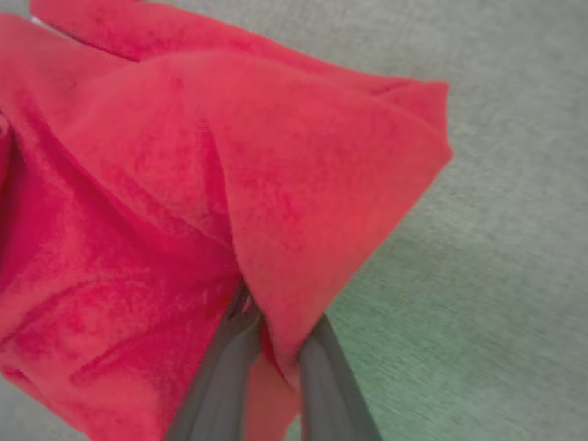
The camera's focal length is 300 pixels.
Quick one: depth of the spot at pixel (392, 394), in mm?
approx. 115 mm
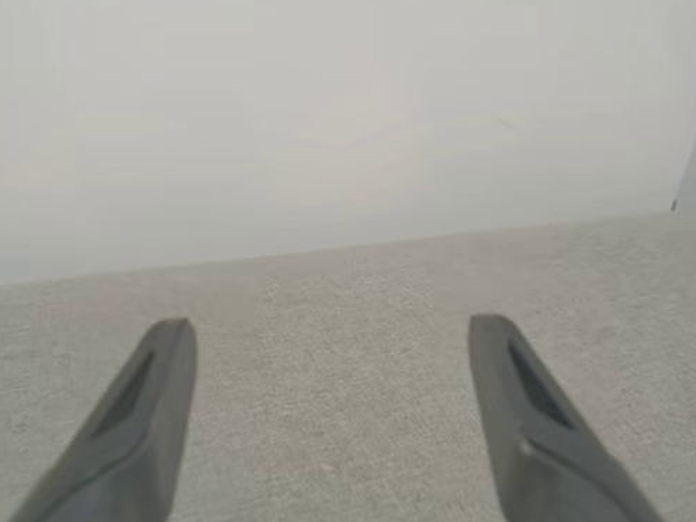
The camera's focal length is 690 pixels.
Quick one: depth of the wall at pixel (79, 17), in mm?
approx. 445 mm
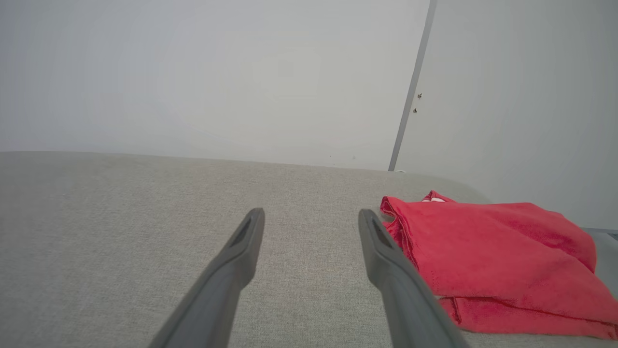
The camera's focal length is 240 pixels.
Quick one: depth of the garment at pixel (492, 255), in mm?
approx. 233 mm
